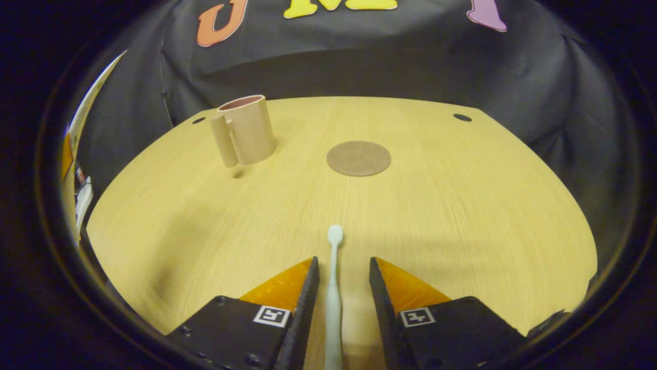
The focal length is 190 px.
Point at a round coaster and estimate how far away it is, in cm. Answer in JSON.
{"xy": [357, 157], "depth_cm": 28.9}
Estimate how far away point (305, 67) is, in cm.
53.8
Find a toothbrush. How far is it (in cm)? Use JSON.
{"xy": [333, 296], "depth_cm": 12.4}
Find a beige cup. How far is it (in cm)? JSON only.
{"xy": [242, 130], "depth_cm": 24.2}
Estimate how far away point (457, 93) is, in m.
0.519
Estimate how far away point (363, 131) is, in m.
0.366
